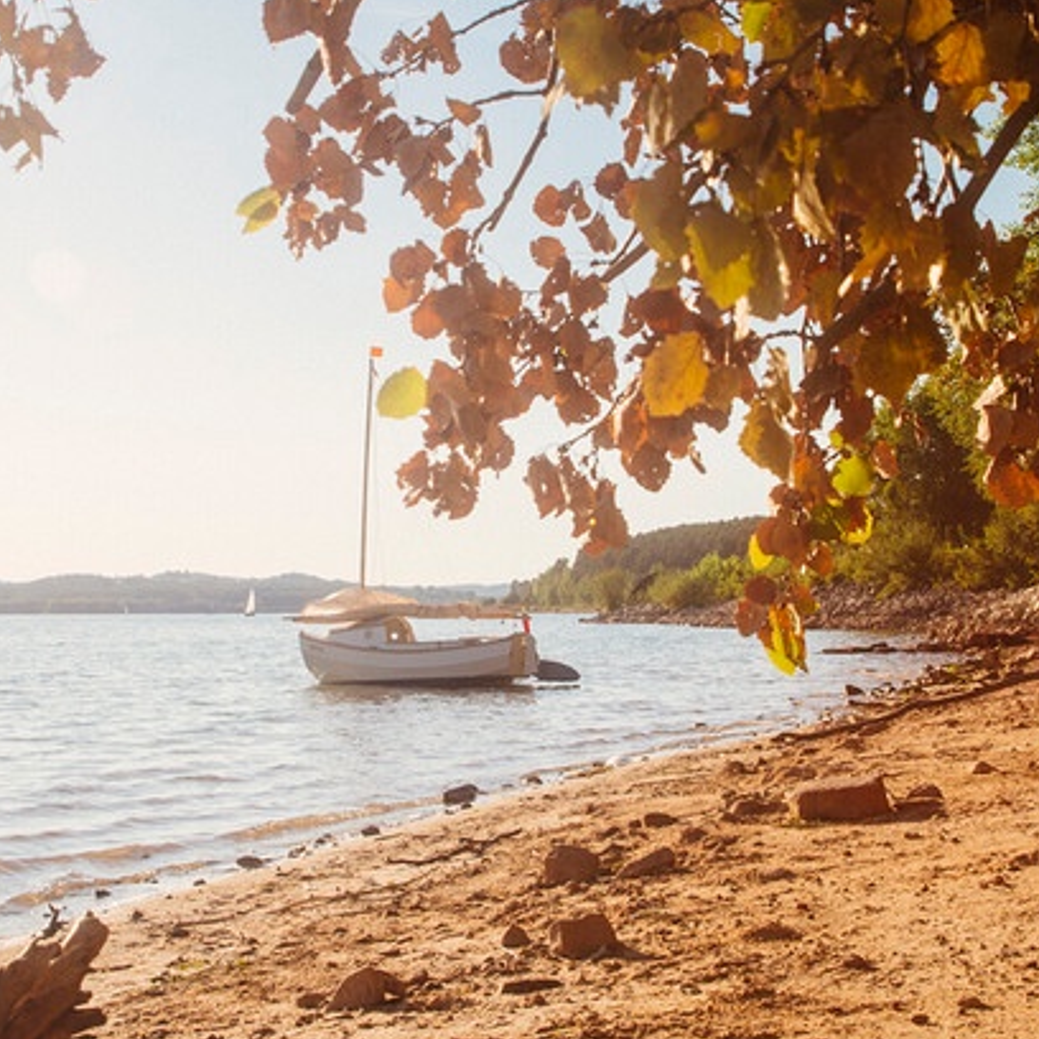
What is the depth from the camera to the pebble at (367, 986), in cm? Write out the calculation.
Opposite edges: (329, 995), (407, 993)
Actual size across the line of sight ≈ 27.6 cm
Size in the image = √((407 − 329)² + (995 − 993)²) = 78 px
Focal length ≈ 1490 px
Depth = focal length × actual size / size in the image = 1490 × 27.6 / 78 = 527.2 cm
